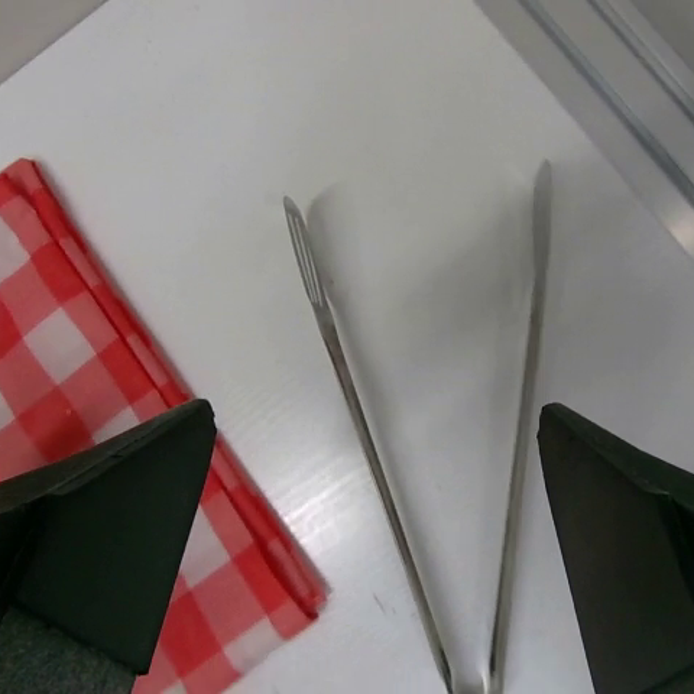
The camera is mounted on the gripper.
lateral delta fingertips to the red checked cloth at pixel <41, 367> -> left: 18.2 cm
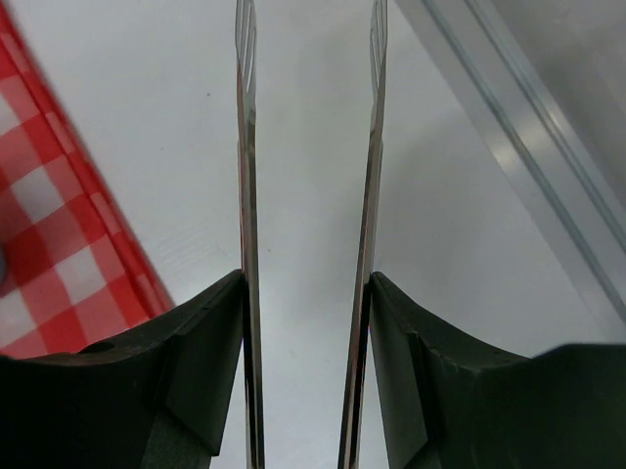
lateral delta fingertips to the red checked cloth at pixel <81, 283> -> left: 15.6 cm
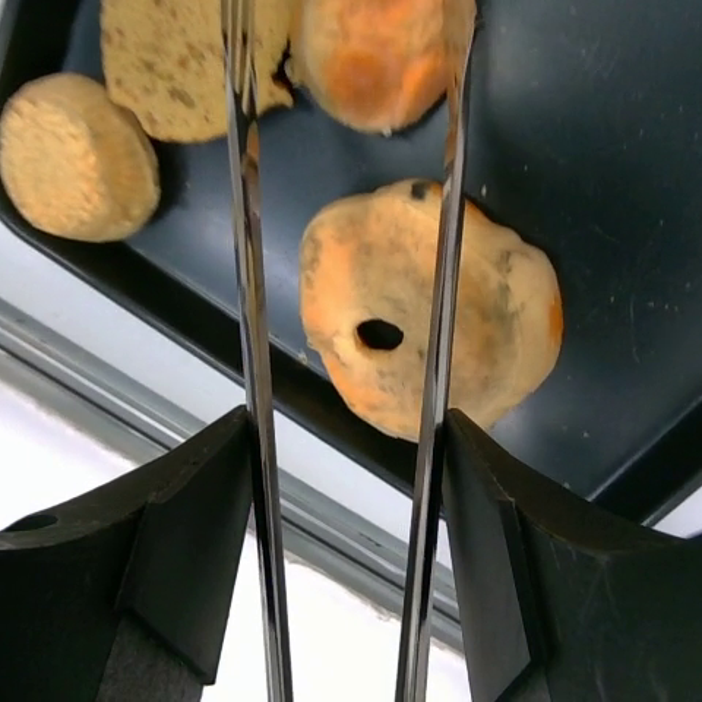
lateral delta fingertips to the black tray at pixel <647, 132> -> right: 10.9 cm
